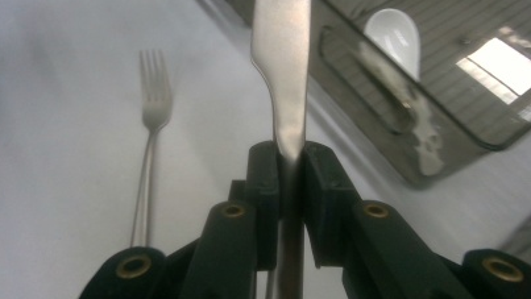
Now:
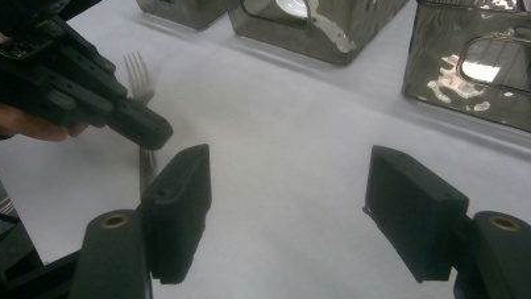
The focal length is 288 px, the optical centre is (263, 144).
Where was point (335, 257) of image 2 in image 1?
out of view
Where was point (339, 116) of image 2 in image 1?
hidden
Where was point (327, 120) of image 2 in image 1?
hidden
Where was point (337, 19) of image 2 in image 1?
[448, 164]
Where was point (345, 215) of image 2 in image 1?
out of view
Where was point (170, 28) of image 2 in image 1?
[212, 3]
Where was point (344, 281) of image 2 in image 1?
out of view
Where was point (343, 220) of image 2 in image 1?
out of view
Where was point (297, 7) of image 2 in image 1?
hidden
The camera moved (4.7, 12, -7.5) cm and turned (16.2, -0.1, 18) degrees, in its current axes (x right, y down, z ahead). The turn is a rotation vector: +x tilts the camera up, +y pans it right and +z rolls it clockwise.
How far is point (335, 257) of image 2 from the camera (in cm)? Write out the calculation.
Match in image 1: out of view, so can't triangulate
Estimated depth ≈ 16.4 cm
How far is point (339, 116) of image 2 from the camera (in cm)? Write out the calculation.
Match in image 1: hidden, so can't triangulate
Estimated depth ≈ 22.7 cm
